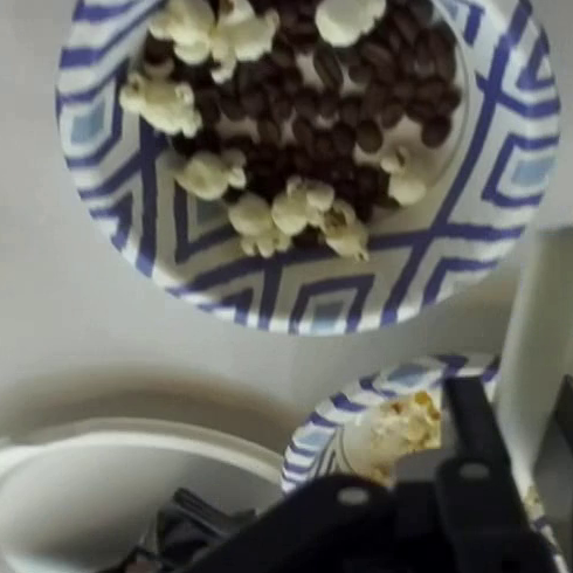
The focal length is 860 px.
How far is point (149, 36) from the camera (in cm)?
25.9
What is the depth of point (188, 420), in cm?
39.1
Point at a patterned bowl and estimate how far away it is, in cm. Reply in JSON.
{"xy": [302, 290], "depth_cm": 31.2}
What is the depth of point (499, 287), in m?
0.34
